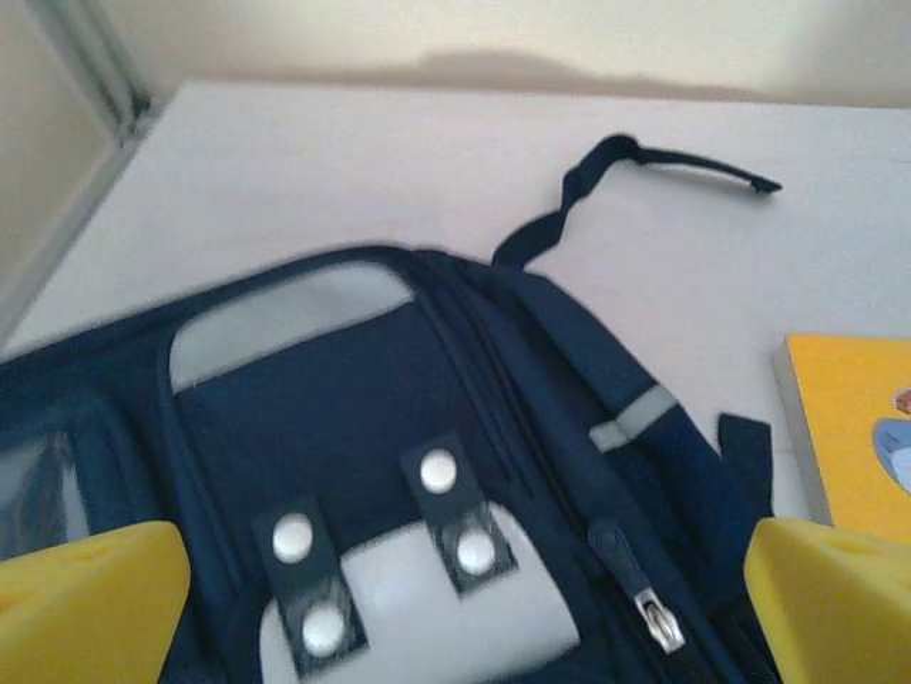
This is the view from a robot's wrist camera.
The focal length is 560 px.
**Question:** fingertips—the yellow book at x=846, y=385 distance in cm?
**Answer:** Around 25.8 centimeters.

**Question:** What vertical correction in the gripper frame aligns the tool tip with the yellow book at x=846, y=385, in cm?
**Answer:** Down by 6.4 centimeters.

